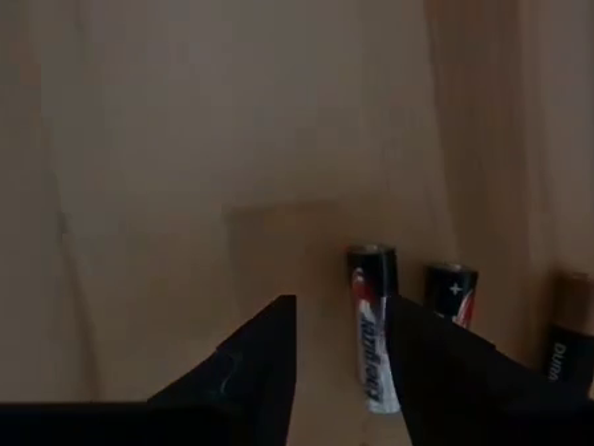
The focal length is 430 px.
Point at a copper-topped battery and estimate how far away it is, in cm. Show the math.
Position in the image: (582, 291)
Opposite edges: (572, 331), (587, 276)
Size in the image = √((587 - 572)² + (331 - 276)²) = 57 px
Real size ≈ 1.7 cm
Distance from the camera = focal length × real size / size in the image = 430 × 1.7 / 57 = 12.8 cm
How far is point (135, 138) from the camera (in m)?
0.123
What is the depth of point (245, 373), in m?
0.065
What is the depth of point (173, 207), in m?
0.126
